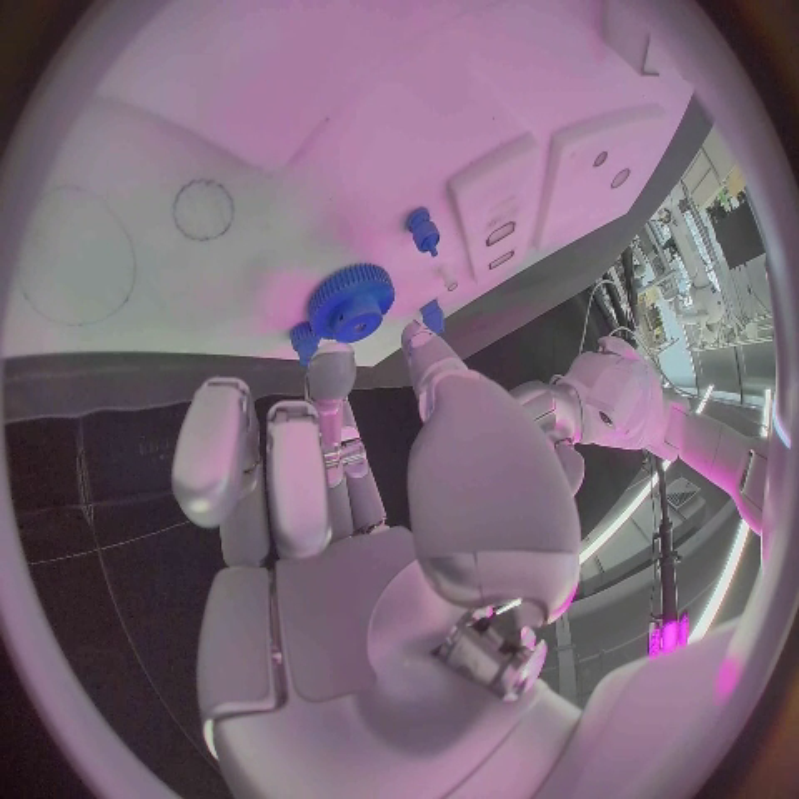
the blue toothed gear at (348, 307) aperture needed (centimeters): 6
